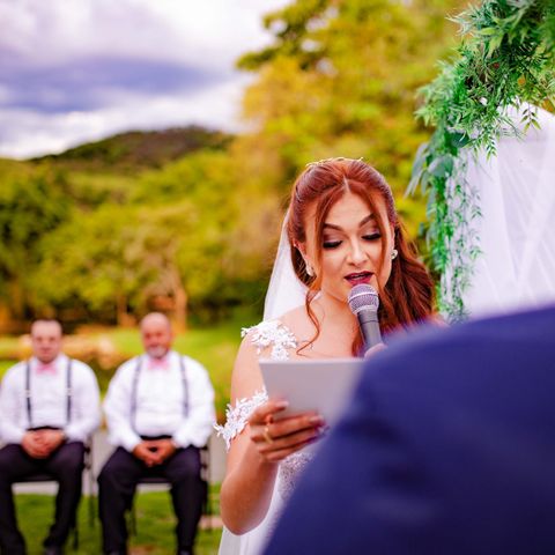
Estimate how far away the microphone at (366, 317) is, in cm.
230.5
